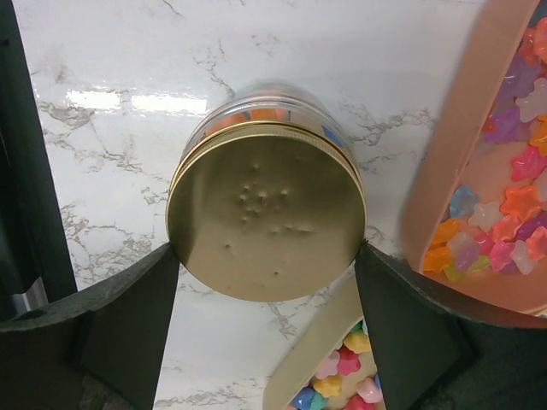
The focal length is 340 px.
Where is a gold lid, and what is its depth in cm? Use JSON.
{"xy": [267, 222], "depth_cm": 13.2}
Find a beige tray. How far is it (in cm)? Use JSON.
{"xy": [340, 315], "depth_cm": 22.1}
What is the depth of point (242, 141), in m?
0.116
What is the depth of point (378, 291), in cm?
11.5
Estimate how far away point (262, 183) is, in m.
0.124
